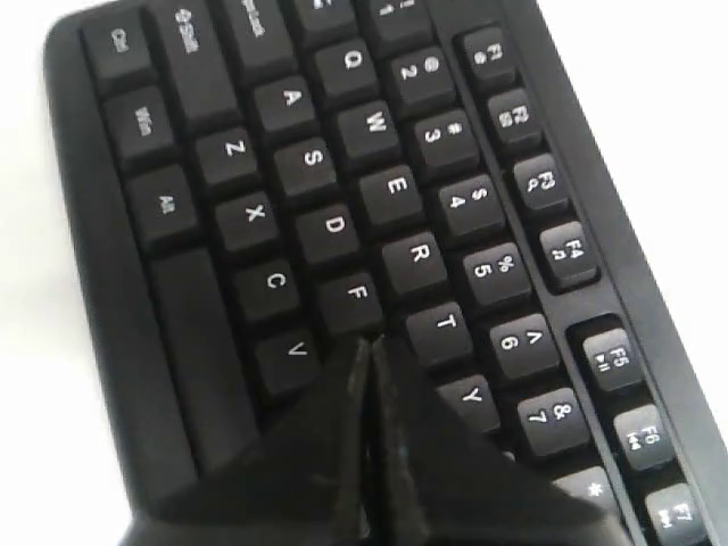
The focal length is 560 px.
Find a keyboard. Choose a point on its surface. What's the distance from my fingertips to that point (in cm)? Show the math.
Where the fingertips would meet: at (370, 406), depth: about 12.0 cm
Keyboard: at (297, 175), depth: about 14.7 cm
Forward = object depth - fingertip depth = 14.7 - 12.0 = 2.7 cm
Right of the fingertips: about -1.9 cm
Down from the fingertips: about -5.3 cm
Total distance = sqrt(forward^2 + right^2 + down^2) = sqrt(2.7^2 + (-1.9)^2 + (-5.3)^2) = 6.2 cm
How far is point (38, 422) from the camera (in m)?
0.15
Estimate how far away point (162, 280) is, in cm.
14.4
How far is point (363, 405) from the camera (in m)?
0.09
